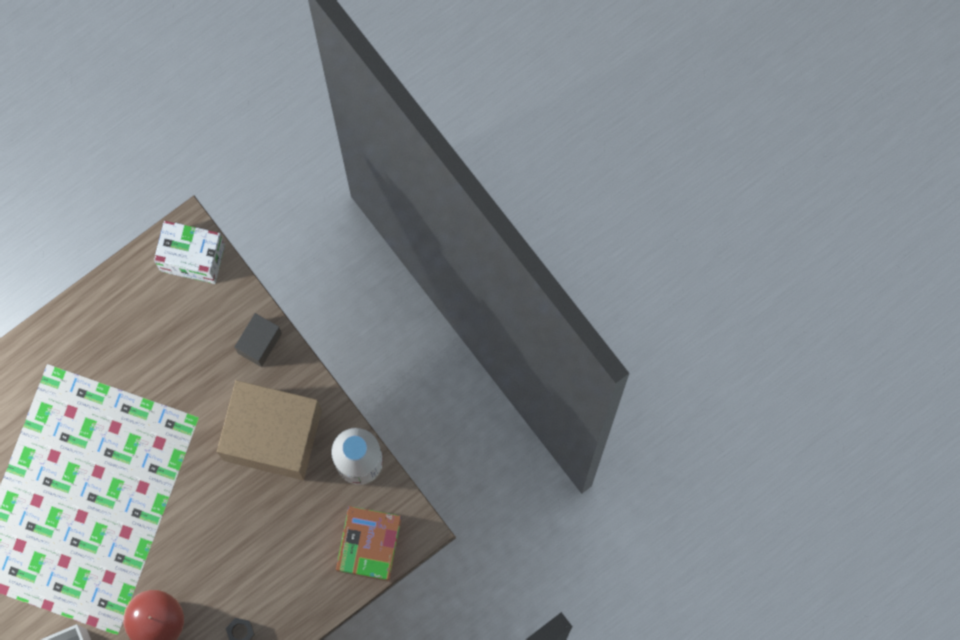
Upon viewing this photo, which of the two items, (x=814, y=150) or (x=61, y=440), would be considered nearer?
(x=61, y=440)

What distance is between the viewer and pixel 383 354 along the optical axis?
4217 millimetres

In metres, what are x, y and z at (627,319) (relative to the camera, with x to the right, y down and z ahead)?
(0.228, -0.001, 4.226)

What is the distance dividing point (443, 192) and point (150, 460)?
55.6 cm

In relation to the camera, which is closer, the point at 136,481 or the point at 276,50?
the point at 136,481

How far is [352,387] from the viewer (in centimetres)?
420.8

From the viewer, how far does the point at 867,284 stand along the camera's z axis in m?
4.235

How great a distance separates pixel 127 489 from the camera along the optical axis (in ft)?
11.546

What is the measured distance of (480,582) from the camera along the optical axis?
163.56 inches

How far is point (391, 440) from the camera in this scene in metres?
4.193

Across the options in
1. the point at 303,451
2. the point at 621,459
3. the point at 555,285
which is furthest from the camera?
the point at 621,459

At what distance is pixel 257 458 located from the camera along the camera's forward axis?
3.431 m

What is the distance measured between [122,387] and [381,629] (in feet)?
2.548

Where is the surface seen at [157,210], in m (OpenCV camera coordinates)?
(-0.502, -0.170, 4.257)

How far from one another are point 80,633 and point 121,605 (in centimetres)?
10.1

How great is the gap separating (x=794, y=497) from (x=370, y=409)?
0.663 meters

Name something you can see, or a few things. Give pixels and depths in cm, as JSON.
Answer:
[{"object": "box", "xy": [368, 543], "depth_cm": 347.7}, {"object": "block", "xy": [258, 340], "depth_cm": 350.0}]

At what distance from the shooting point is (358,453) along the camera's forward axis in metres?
3.388
